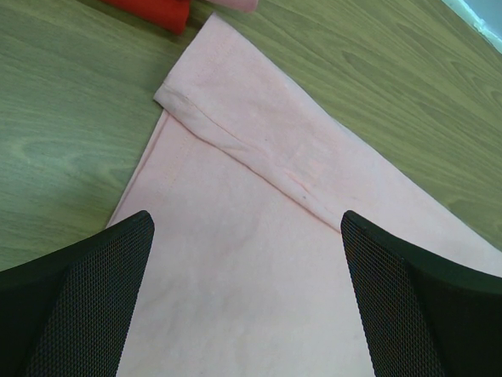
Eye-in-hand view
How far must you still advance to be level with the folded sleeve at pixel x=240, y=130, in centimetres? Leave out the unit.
11.4
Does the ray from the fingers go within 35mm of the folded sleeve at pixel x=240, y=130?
No.
